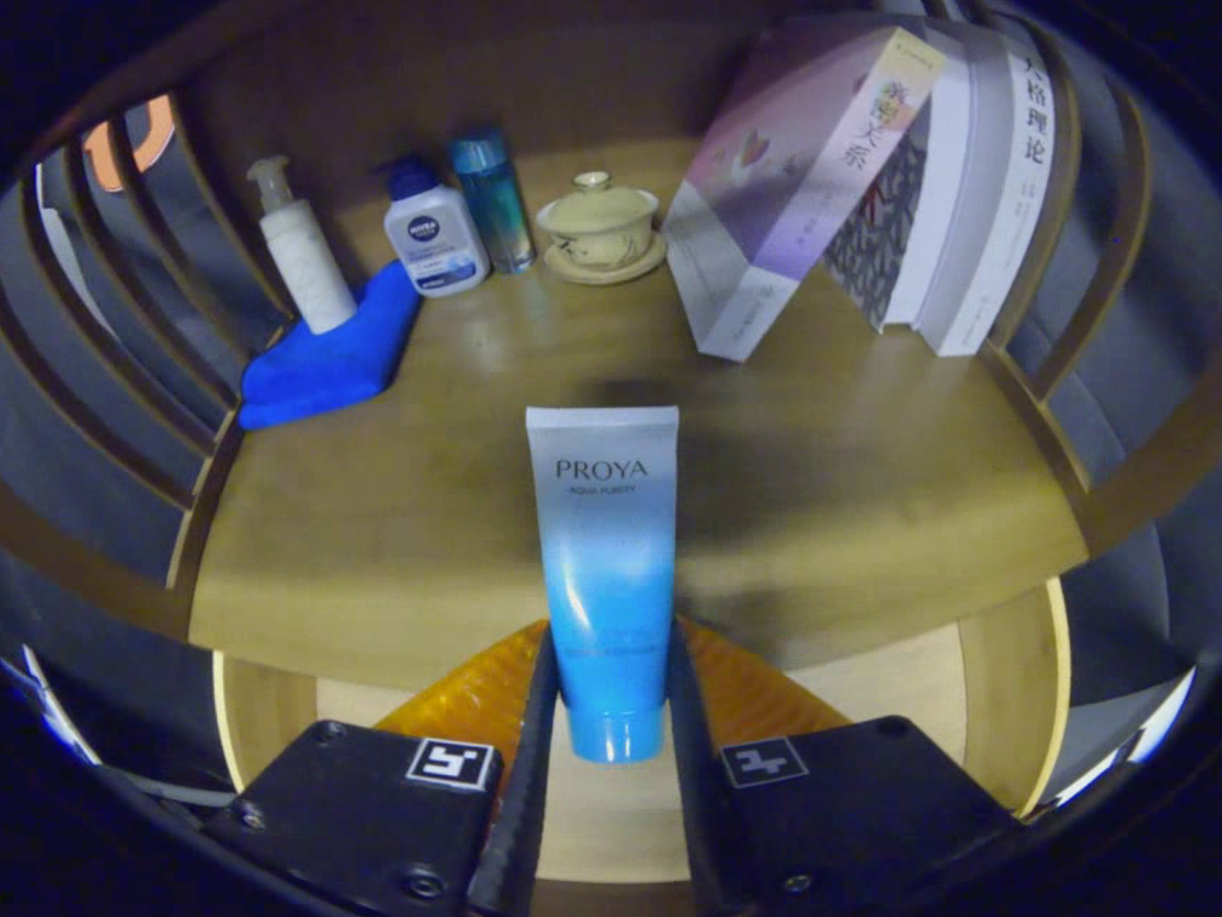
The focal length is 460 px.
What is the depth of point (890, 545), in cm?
17.3
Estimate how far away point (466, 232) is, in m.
0.279
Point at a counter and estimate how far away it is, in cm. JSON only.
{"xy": [861, 495], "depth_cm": 19.0}
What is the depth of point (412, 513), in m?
0.214
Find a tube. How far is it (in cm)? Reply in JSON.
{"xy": [606, 566], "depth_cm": 11.5}
